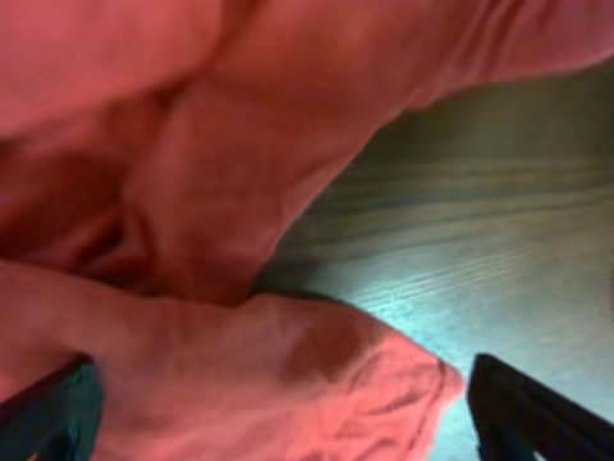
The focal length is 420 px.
Operator: How much distance separates the camera from the point at (21, 183)? Give it in m. Just the number.
Robot: 0.116
Operator: does the point at (60, 181) sit further than 0.06 m away from the lens
Yes or no?
Robot: yes
Operator: Estimate the camera's range to the point at (311, 22). Give it in m. Just the number.
Robot: 0.151
Operator: Range to the point at (476, 301)? Give it in m. Just the number.
Robot: 0.211
Operator: Pick the farther one: the point at (163, 290) or the point at (467, 424).
Robot: point at (467, 424)
